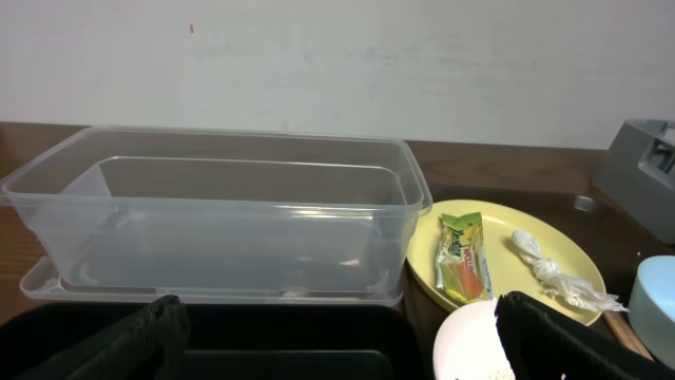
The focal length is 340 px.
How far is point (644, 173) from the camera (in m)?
0.44
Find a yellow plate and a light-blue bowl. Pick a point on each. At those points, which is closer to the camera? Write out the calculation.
Yellow plate: pixel (512, 276), depth ≈ 33.6 cm
Light-blue bowl: pixel (652, 296), depth ≈ 26.2 cm
Comparison: 26.2 < 33.6
Answer: light-blue bowl
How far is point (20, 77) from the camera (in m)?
0.55
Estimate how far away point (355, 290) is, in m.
0.30
